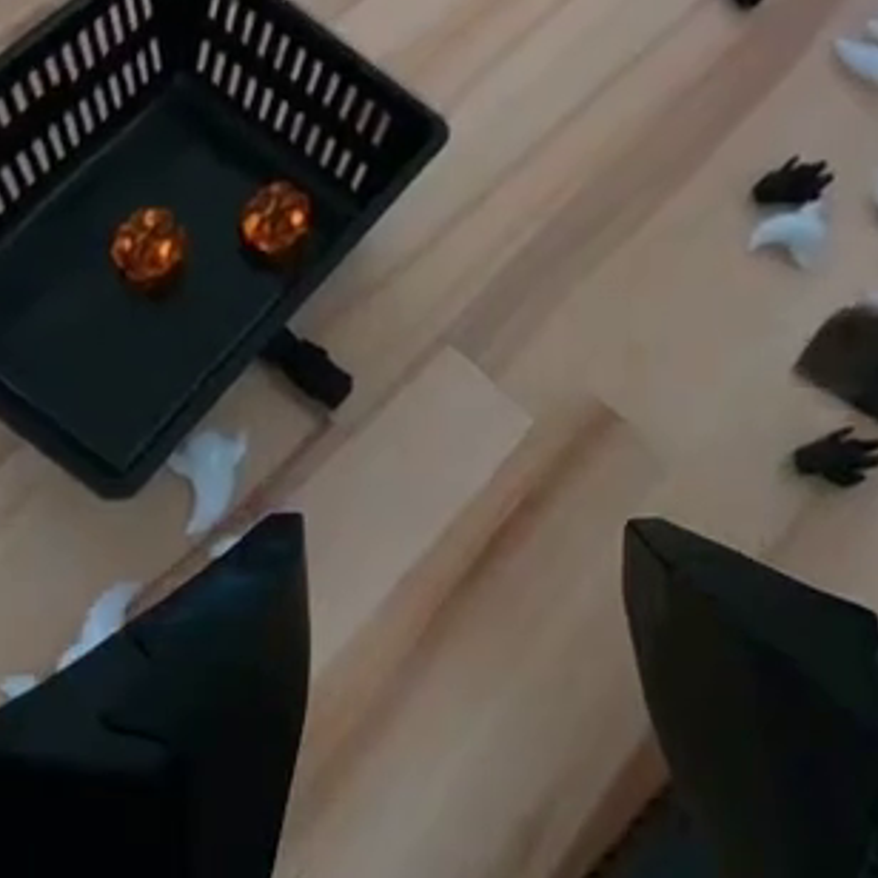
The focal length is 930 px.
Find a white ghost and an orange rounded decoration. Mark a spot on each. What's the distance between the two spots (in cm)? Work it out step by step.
White ghost: at (206, 460), depth: about 28.8 cm
Orange rounded decoration: at (149, 246), depth: about 29.7 cm
Offset across the image: about 7.1 cm
Depth offset = 29.7 - 28.8 = 0.9 cm
Straight-line distance = sqrt(offset across the image^2 + depth offset^2) = sqrt(7.1^2 + 0.9^2) = 7.2 cm
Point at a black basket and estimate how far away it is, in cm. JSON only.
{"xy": [181, 95], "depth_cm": 33.1}
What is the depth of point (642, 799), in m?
0.294
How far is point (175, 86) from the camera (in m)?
0.330
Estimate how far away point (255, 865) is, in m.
0.080
